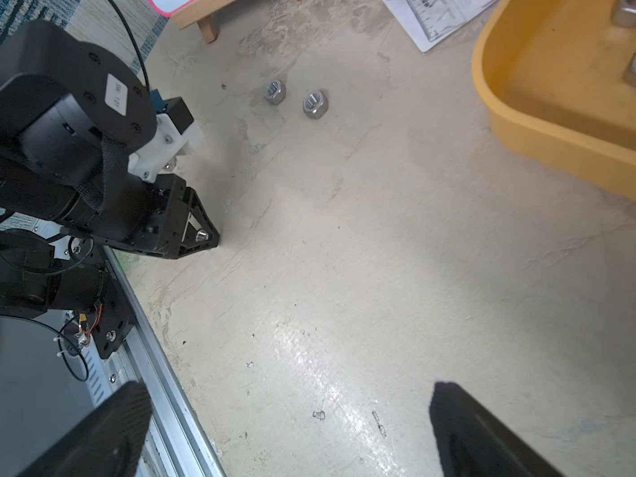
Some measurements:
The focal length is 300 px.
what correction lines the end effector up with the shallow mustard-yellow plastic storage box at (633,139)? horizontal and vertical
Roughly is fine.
216 mm to the right / 50 mm up.
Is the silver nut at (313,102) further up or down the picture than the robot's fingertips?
Up.
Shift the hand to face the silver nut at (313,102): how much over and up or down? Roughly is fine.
24 mm to the right / 56 mm up.
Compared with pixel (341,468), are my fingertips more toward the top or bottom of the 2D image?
Top.
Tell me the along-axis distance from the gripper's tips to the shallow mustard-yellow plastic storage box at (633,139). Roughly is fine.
133 mm.
